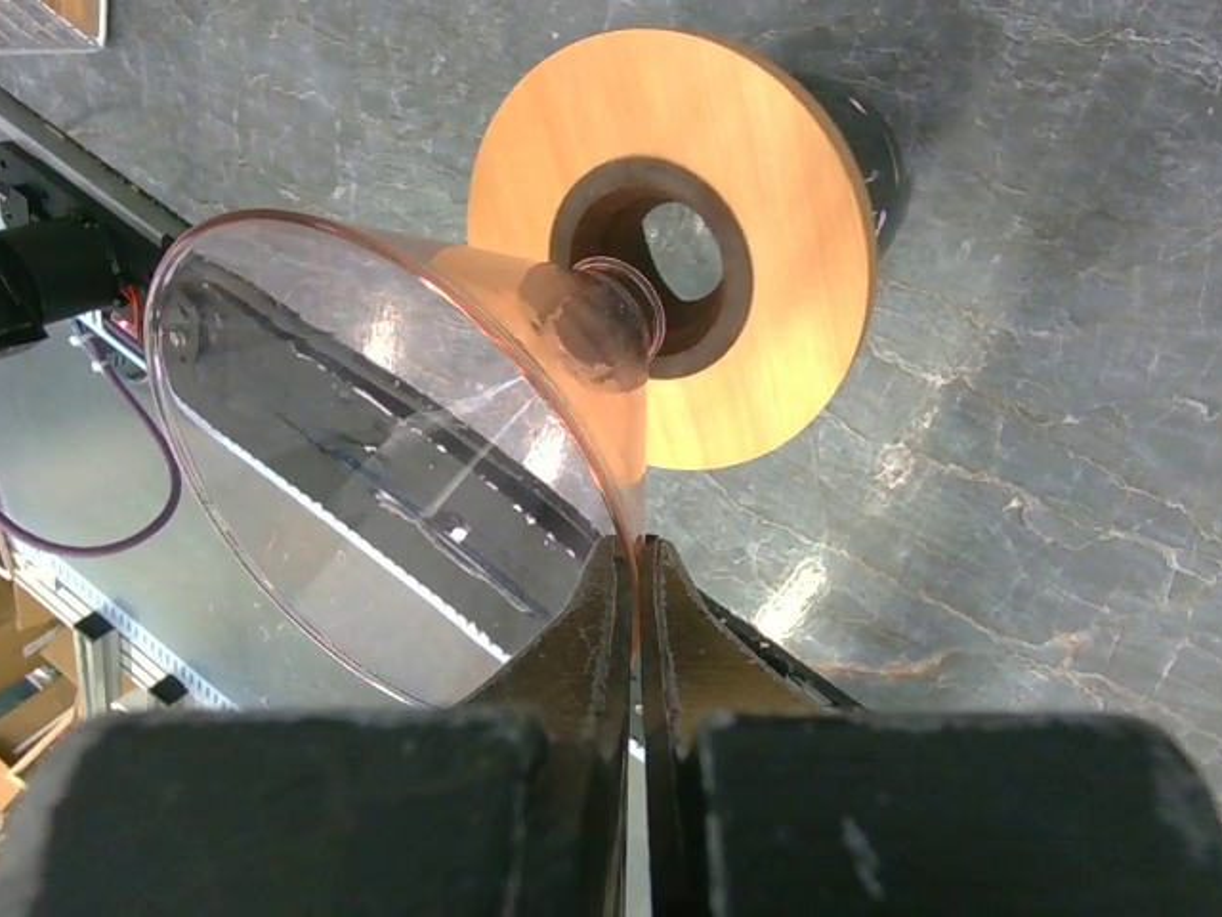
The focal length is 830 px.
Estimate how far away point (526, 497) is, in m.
0.176
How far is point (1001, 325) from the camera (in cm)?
32.6
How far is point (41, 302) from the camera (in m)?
0.511
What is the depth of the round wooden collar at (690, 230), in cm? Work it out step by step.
True size ~ 11.3 cm
Endpoints: (550, 58), (827, 398)
Size in the image = sqrt((827 - 550)**2 + (398 - 58)**2) = 439 px
Distance from the camera = focal length * true size / size in the image = 830 * 11.3 / 439 = 21.4 cm
